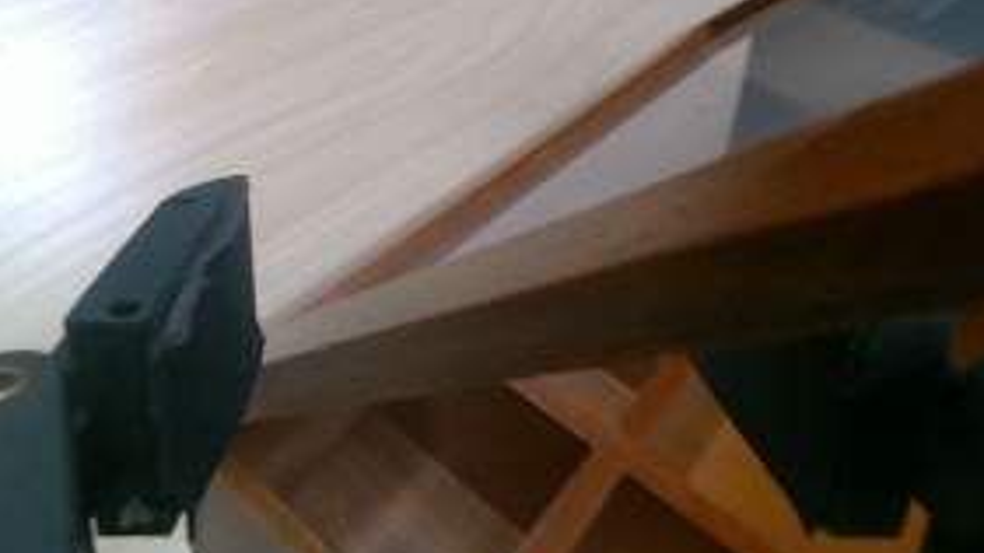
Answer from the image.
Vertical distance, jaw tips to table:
0.12 meters
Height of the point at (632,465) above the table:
0.05 meters
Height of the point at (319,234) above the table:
0.00 meters
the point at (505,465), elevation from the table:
0.02 meters
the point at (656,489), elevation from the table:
0.05 meters
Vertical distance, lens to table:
0.19 meters
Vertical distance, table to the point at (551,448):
0.04 meters
